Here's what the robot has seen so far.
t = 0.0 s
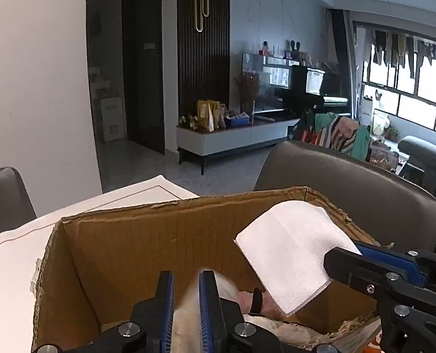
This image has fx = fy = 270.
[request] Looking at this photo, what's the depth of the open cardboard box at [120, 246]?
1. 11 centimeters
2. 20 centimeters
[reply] 2. 20 centimeters
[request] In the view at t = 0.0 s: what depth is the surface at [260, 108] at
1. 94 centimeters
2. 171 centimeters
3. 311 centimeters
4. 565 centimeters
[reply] 3. 311 centimeters
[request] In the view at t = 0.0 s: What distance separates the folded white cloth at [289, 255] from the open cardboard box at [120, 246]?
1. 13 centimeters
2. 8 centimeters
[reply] 1. 13 centimeters
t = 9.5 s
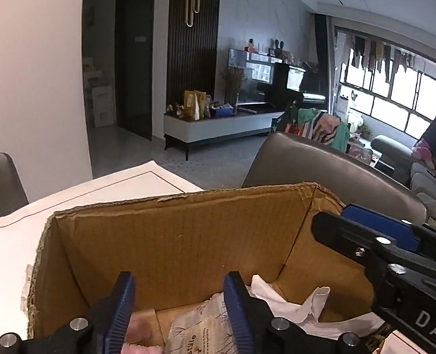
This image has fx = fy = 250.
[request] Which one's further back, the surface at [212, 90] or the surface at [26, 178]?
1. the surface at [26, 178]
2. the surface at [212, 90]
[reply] 2. the surface at [212, 90]
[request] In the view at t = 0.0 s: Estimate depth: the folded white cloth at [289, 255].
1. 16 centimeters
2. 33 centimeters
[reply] 1. 16 centimeters
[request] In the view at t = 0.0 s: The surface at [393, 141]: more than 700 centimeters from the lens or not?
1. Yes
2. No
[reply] 2. No
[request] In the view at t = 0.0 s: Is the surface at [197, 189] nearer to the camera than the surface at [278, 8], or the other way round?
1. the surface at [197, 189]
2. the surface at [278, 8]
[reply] 1. the surface at [197, 189]
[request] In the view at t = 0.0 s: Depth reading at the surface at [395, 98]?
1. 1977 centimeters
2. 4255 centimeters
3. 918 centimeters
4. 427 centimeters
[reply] 4. 427 centimeters
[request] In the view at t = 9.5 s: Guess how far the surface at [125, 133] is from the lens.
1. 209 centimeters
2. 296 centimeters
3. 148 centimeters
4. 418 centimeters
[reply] 2. 296 centimeters
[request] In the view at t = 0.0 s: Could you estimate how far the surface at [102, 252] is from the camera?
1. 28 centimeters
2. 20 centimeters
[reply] 2. 20 centimeters
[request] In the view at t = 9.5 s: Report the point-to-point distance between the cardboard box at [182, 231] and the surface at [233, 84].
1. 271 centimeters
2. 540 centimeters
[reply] 1. 271 centimeters
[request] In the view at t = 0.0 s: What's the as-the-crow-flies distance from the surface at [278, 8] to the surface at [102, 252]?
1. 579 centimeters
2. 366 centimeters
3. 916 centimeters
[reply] 2. 366 centimeters
